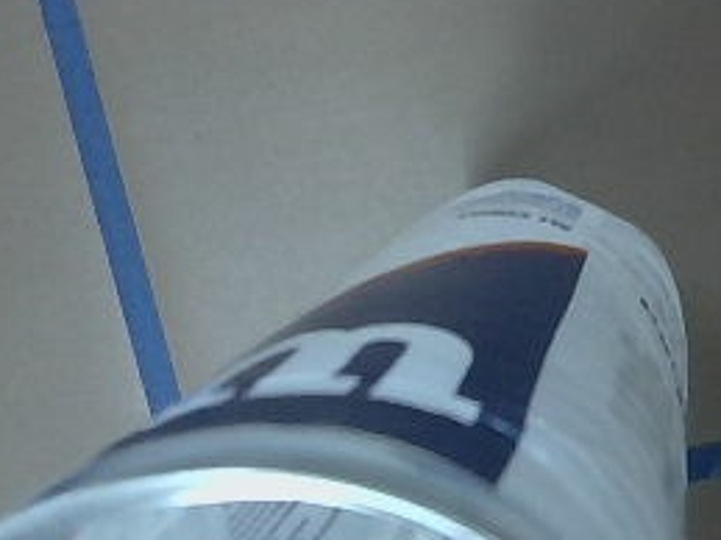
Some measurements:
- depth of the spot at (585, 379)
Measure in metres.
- ~0.179 metres
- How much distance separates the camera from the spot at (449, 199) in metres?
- ~0.360 metres
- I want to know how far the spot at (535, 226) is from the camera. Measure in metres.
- ~0.270 metres
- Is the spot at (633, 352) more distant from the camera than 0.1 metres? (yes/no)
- yes
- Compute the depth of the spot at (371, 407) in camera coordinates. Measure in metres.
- ~0.146 metres
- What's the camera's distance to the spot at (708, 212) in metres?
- ~0.344 metres
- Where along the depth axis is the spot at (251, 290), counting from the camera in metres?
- ~0.379 metres
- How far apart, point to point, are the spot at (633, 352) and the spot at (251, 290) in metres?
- ~0.180 metres
